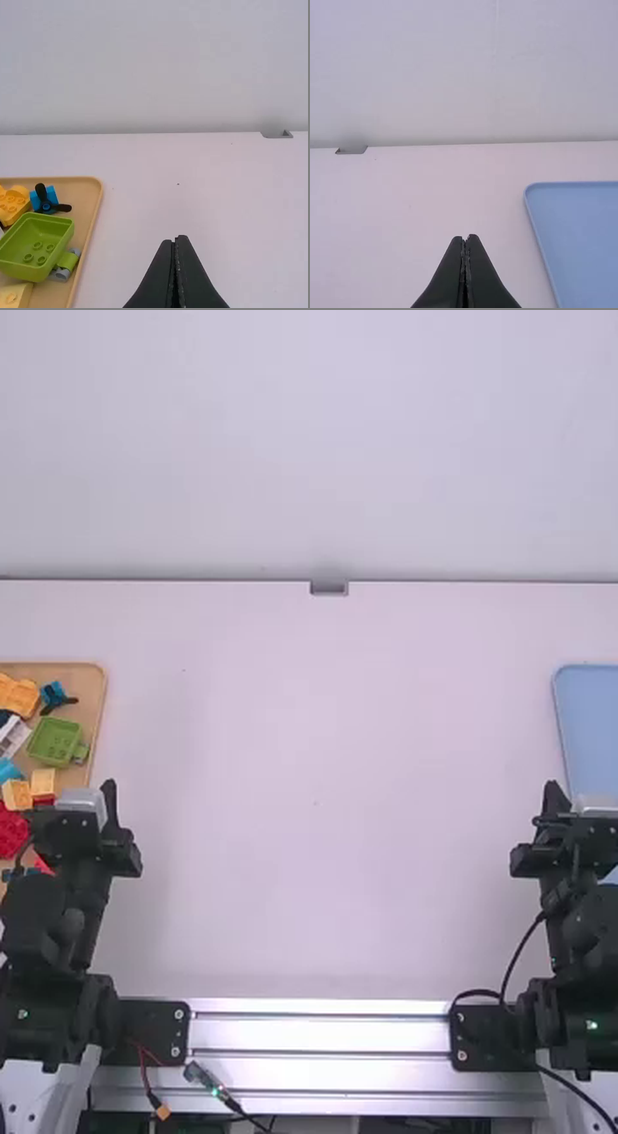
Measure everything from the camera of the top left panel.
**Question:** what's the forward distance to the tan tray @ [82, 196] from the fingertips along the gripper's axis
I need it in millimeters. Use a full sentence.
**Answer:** To be level with the tan tray @ [82, 196], the gripper must still advance 252 mm.

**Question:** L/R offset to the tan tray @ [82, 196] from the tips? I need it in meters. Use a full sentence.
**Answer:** The side offset from the fingertips to the tan tray @ [82, 196] works out to 0.138 m to the left.

